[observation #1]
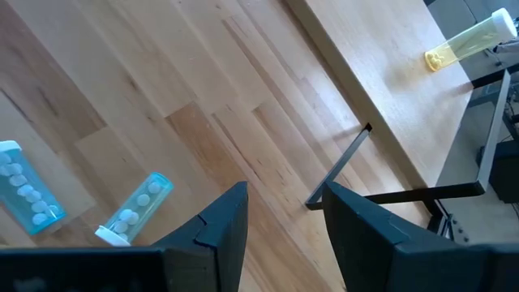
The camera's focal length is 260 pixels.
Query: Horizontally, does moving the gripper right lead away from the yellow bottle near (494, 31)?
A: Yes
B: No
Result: B
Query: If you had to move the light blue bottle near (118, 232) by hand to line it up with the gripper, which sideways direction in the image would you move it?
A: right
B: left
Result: A
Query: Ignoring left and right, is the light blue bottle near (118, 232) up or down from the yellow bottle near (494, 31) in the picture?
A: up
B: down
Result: B
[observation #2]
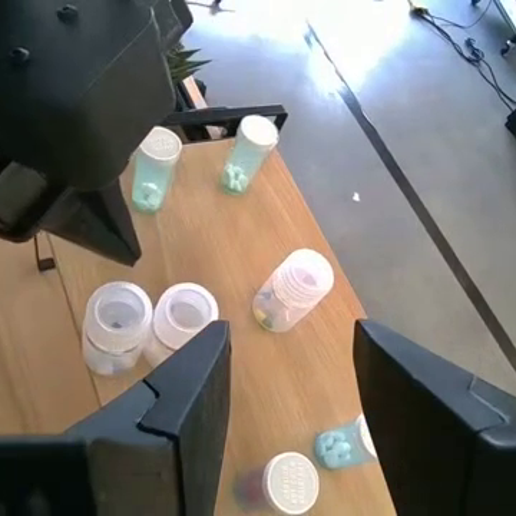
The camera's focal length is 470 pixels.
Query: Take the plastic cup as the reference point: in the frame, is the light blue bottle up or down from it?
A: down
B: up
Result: A
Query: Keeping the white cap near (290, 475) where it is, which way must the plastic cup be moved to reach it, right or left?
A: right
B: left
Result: A
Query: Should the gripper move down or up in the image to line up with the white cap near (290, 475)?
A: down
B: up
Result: A
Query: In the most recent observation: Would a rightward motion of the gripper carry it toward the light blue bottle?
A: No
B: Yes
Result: B
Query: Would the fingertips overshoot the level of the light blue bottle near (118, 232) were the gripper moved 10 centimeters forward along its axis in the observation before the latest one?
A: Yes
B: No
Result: A
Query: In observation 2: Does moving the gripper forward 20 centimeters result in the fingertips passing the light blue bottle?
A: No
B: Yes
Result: B
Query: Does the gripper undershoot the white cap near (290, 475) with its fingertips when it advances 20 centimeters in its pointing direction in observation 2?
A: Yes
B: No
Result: B
